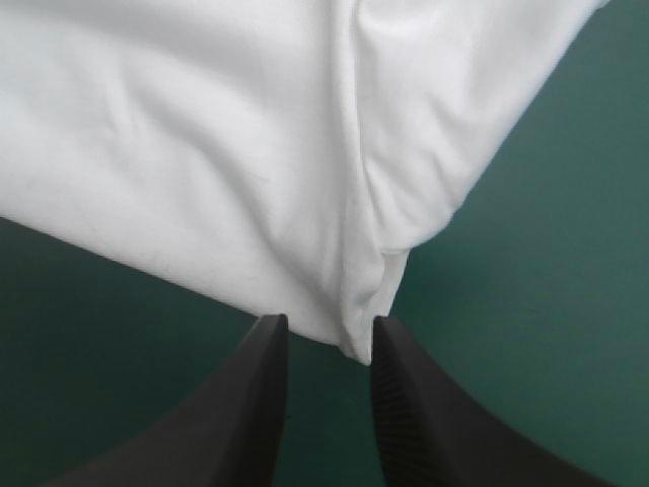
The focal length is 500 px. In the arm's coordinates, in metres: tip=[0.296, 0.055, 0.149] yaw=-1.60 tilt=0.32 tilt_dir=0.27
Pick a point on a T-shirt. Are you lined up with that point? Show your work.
T-shirt: pixel (202, 152)
Spot straight below the gripper: (343, 294)
Error right in the picture ≈ -0.055 m
Error up in the picture ≈ 0.052 m
Picture right, in the arm's axes = (cos(yaw), sin(yaw)) = (cos(-1.60), sin(-1.60)) = (-0.029, -1.000)
Picture up, in the arm's axes = (-sin(yaw), cos(yaw)) = (1.000, -0.029)
Move = error right × picture right + error up × picture up = -0.055 × (-0.029, -1.000) + 0.052 × (1.000, -0.029) = (0.054, 0.053) m
Goal = tip + move = (0.296, 0.055) + (0.054, 0.053) = (0.350, 0.108) m
Length of the move = √(0.054² + 0.053²) = 0.076 m
Lined up (within 0.02 m)? 0.076 ≥ 0.02, so no
